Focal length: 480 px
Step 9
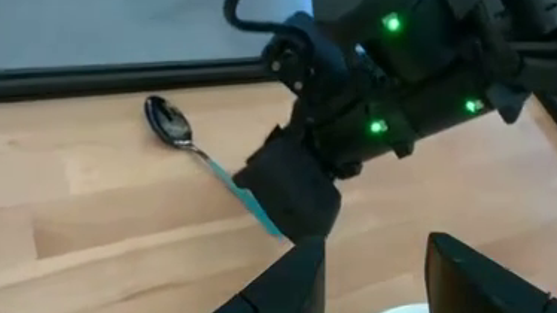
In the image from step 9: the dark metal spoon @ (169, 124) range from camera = 43 centimeters
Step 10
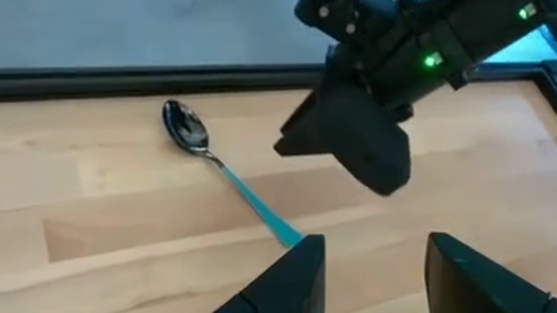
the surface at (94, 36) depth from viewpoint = 151 centimeters
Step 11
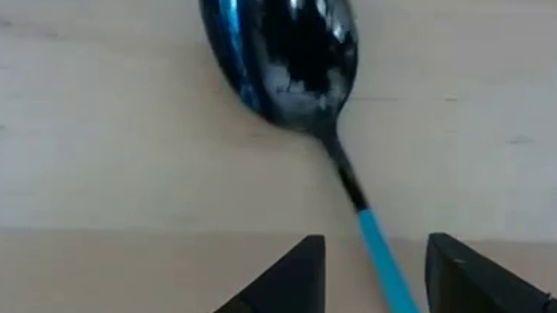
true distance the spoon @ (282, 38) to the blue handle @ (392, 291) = 8 centimeters
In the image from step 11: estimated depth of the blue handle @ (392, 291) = 13 centimeters
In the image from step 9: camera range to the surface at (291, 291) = 8 centimeters
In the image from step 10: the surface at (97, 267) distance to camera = 35 centimeters
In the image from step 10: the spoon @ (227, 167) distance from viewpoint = 43 centimeters
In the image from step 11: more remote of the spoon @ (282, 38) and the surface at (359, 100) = the surface at (359, 100)
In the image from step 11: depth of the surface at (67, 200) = 12 centimeters
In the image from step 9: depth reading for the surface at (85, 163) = 40 centimeters
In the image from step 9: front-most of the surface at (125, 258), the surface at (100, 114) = the surface at (125, 258)
